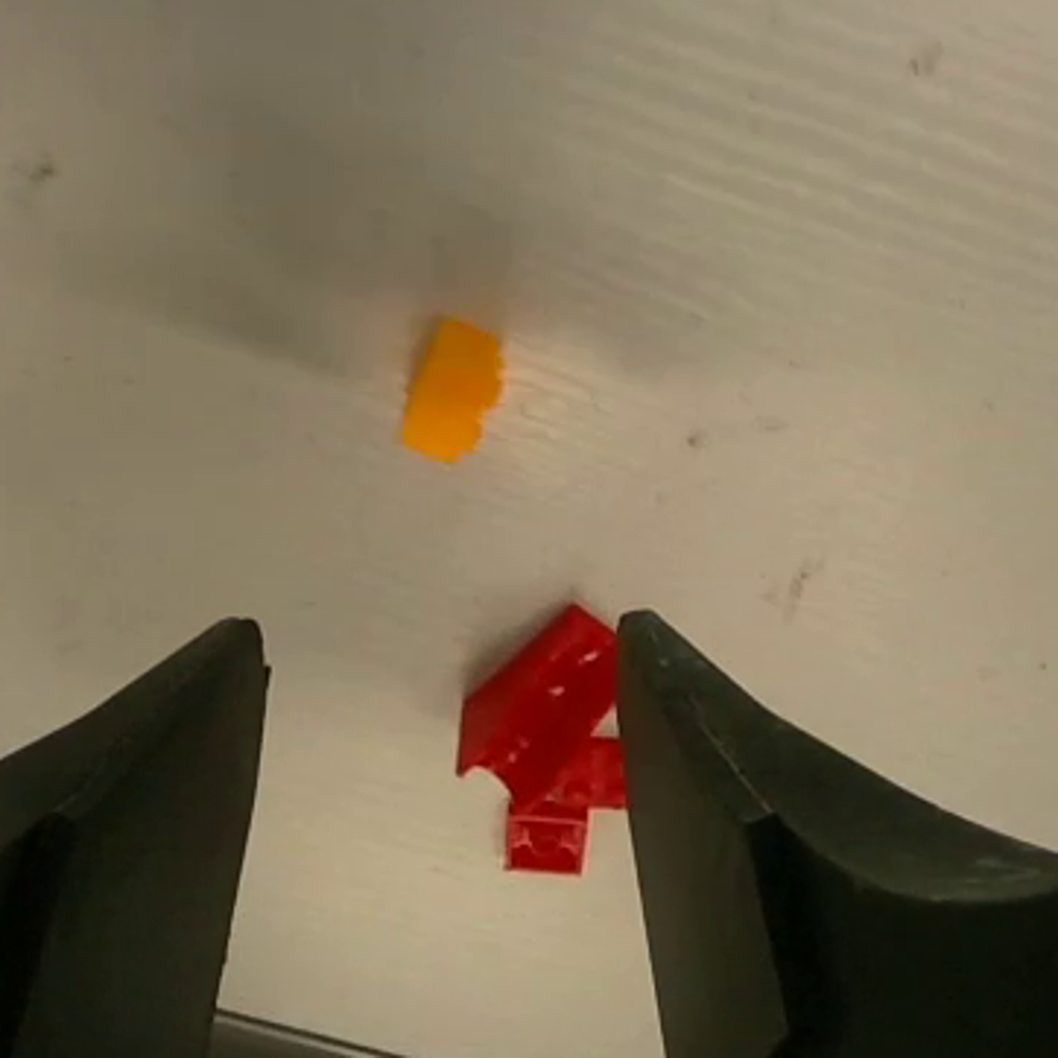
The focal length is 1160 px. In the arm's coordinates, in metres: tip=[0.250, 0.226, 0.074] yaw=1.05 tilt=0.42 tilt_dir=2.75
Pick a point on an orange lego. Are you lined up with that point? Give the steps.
Orange lego: at (451, 387)
Spot straight below the gripper: (465, 479)
Error right in the image ≈ -0.001 m
Error up in the image ≈ 0.021 m
Image right, in the arm's axes = (cos(yaw), sin(yaw)) = (cos(1.05), sin(1.05)) = (0.498, 0.867)
Image up, in the arm's axes = (-sin(yaw), cos(yaw)) = (-0.867, 0.498)
Move = error right × image right + error up × image up = -0.001 × (0.498, 0.867) + 0.021 × (-0.867, 0.498) = (-0.019, 0.010) m
New position = tip + move = (0.250, 0.226) + (-0.019, 0.010) = (0.231, 0.236) m
Distance to move = √((-0.019)² + 0.010²) = 0.021 m
Lined up (within 0.02 m)? 0.021 ≥ 0.02, so no
